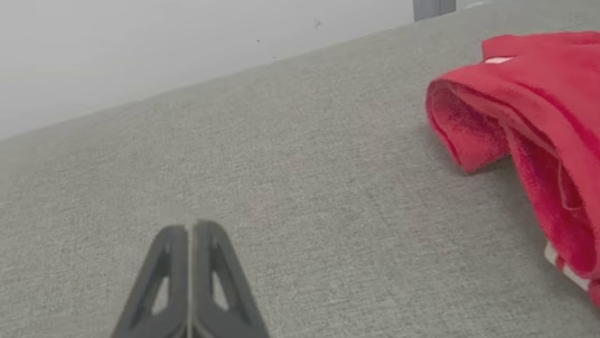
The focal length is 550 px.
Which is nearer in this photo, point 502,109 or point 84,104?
point 502,109

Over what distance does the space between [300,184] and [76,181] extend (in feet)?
0.465

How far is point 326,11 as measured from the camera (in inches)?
23.75

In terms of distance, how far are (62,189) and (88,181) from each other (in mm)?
17

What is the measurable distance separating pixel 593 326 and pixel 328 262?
9.5 cm

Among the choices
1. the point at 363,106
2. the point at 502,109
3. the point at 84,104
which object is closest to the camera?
the point at 502,109

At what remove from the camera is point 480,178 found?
280 mm

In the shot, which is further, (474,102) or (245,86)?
(245,86)

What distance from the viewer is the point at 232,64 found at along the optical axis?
0.601 m

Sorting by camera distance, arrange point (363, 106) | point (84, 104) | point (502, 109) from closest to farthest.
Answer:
point (502, 109) → point (363, 106) → point (84, 104)

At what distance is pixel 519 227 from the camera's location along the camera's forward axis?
254 mm

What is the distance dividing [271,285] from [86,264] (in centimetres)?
9.6

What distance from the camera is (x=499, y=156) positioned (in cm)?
27.7

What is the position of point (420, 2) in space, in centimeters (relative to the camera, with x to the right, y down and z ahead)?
(13.1, -18.5, 64.8)

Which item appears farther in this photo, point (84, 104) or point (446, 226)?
point (84, 104)

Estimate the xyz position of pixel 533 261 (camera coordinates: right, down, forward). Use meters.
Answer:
(0.089, 0.036, 0.240)

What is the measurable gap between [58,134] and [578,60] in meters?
0.329

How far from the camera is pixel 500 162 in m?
0.288

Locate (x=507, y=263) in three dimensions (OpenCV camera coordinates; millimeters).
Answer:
(80, 37, 241)

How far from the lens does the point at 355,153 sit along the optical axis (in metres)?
0.307

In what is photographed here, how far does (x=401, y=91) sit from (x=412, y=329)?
17.5cm

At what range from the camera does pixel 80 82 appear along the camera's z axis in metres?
0.561

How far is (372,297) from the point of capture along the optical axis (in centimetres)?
23.3
